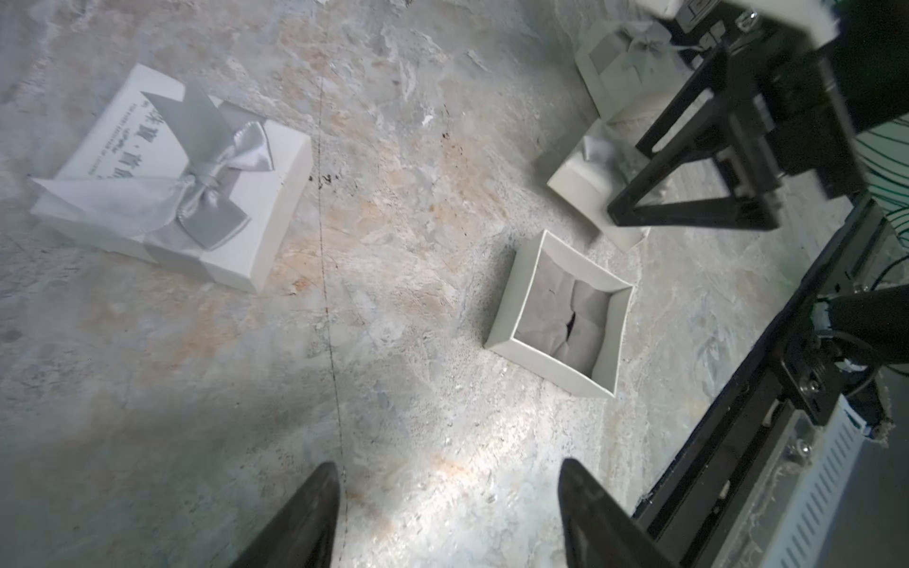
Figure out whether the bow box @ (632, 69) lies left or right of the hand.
Right, as far as I can tell.
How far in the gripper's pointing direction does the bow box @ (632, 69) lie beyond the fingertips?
Close to 24.2 centimeters.
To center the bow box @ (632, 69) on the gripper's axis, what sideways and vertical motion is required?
You'd move 14.9 centimeters to the right and 12.1 centimeters up.
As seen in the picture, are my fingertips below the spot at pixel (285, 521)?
No.
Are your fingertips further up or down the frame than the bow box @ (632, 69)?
In the frame, the fingertips appear further down.
